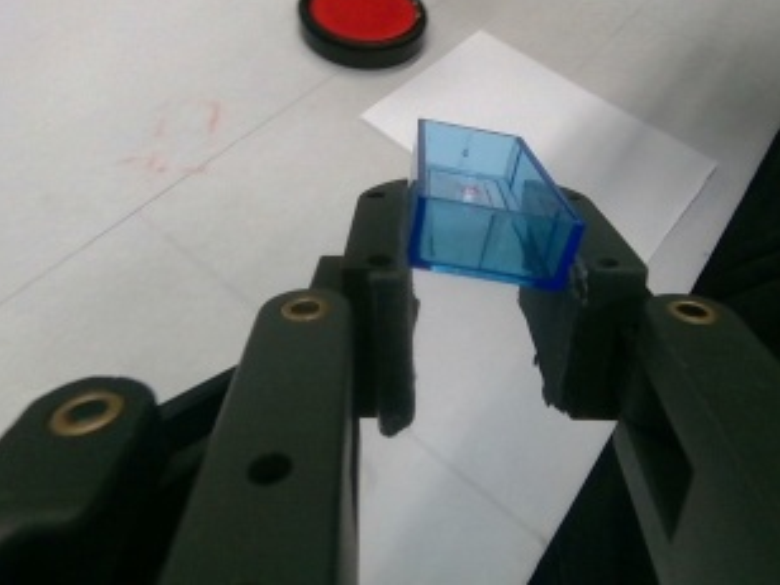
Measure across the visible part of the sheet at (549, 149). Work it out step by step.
True span ≈ 14.8 cm
Edges: (418, 76), (677, 220)
Apparent span = √((677 - 418)² + (220 - 76)²) = 296 px
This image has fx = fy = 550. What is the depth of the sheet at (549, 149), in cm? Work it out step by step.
Distance = focal length × true span / apparent span = 550 × 14.8 / 296 = 27.5 cm
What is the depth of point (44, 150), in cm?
23.2
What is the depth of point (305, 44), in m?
0.29
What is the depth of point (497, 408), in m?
0.20
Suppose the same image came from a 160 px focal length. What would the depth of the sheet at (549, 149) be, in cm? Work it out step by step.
Distance = focal length × true span / apparent span = 160 × 14.8 / 296 = 8.0 cm
